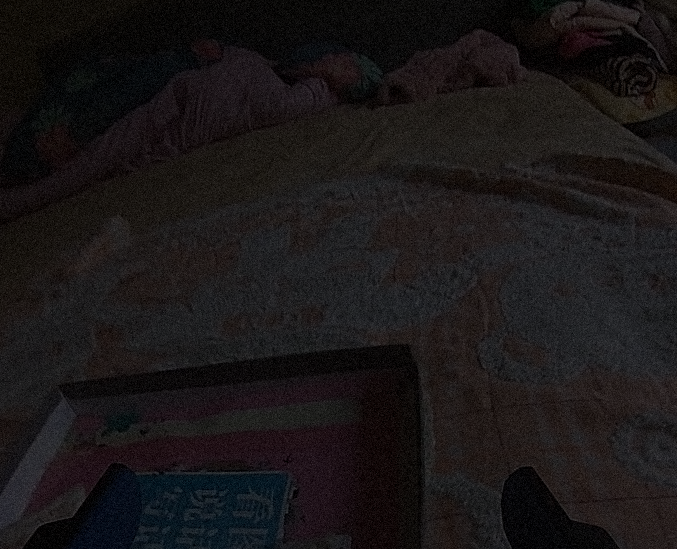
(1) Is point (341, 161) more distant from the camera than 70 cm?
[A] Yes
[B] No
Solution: [A]
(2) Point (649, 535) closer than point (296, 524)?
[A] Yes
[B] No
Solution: [A]
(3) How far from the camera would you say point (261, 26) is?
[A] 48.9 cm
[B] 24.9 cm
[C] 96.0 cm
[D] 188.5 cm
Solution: [D]
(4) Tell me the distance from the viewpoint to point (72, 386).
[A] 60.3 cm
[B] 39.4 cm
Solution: [B]
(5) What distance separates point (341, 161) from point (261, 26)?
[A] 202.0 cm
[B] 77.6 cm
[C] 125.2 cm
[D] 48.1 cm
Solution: [C]
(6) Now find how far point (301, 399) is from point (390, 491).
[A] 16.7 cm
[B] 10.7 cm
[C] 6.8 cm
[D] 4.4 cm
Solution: [B]
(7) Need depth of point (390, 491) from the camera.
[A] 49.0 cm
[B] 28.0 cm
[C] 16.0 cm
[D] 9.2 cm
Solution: [B]
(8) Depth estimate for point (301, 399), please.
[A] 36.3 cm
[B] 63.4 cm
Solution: [A]
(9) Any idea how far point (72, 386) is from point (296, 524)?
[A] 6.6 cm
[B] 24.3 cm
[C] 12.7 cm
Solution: [B]
